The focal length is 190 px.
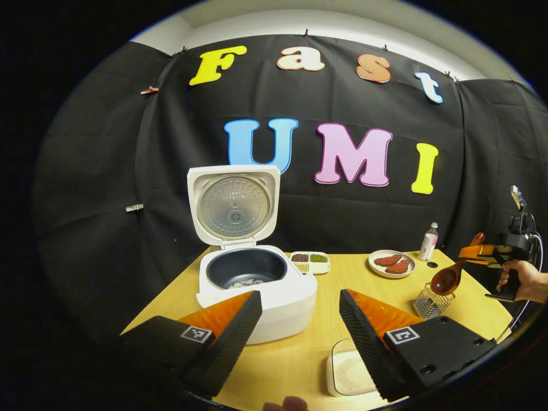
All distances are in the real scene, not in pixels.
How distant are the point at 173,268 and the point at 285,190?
2.652 feet

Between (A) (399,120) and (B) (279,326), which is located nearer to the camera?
(B) (279,326)

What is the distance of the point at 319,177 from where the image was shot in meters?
0.743

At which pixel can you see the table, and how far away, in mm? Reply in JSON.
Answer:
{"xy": [326, 285], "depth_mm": 502}

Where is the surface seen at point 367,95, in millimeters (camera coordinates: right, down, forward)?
(400, -580, 609)

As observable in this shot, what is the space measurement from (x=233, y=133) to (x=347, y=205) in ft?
2.029

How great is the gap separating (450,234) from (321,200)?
83.5 cm

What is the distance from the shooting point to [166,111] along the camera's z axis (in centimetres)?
70.6

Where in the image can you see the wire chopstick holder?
[430, 302]

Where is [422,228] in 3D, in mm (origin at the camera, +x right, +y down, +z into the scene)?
(755, 129, 701)

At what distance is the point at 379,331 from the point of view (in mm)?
64

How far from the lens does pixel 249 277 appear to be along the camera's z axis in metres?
0.497

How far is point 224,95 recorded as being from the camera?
682mm

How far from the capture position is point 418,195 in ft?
2.196

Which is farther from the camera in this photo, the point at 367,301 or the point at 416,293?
the point at 416,293

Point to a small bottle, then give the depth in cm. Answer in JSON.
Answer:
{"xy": [428, 242], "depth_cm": 52.4}

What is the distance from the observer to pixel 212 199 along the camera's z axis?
44.0 centimetres

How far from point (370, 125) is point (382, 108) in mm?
130

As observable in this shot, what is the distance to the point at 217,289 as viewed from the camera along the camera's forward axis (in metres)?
0.332

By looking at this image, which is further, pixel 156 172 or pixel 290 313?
pixel 156 172
